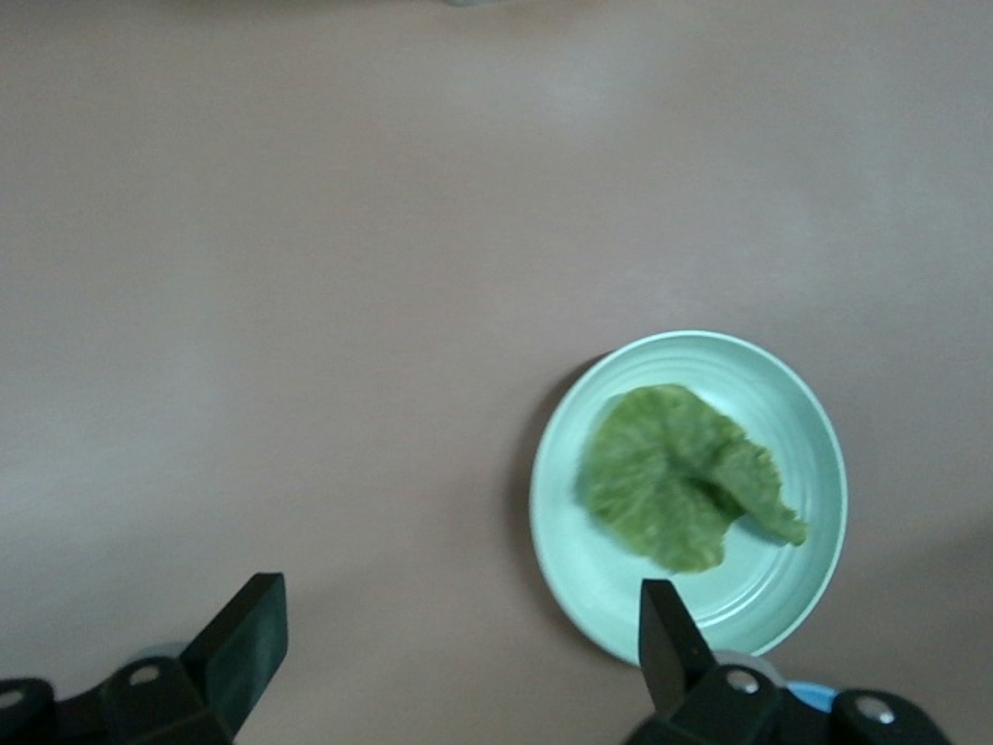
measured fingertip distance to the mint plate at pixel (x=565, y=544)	0.193 m
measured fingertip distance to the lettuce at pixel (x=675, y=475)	0.227 m
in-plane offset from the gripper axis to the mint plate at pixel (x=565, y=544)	0.047 m to the right, 0.049 m down
